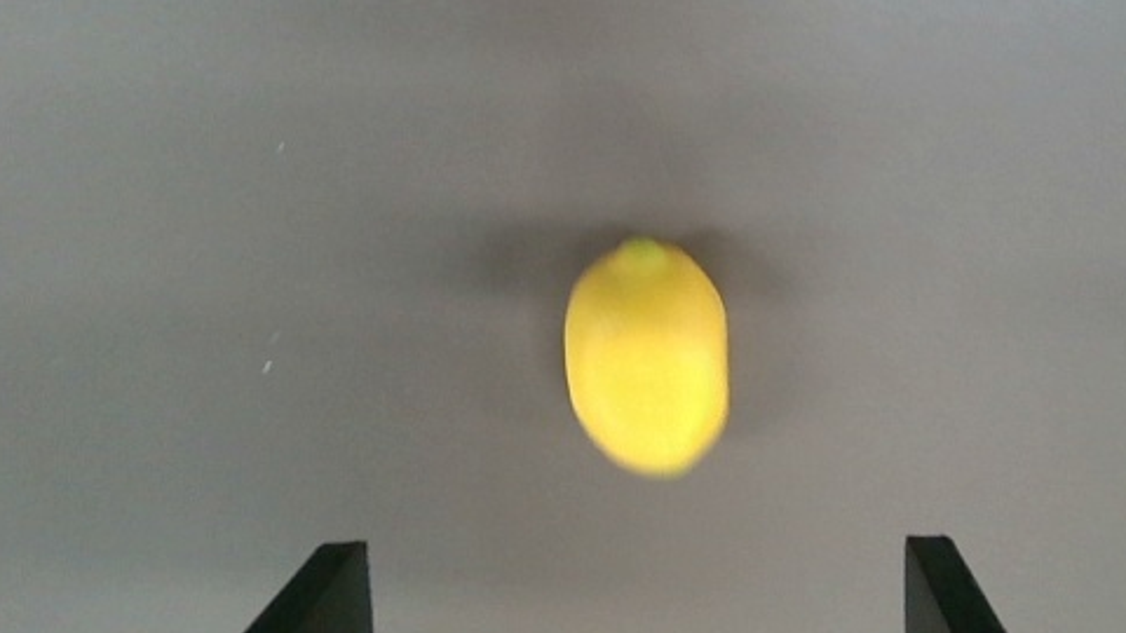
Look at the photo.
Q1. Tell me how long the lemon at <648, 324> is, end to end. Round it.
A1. Somewhere around 9 cm.

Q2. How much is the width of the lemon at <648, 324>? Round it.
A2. Around 6 cm, I'd say.

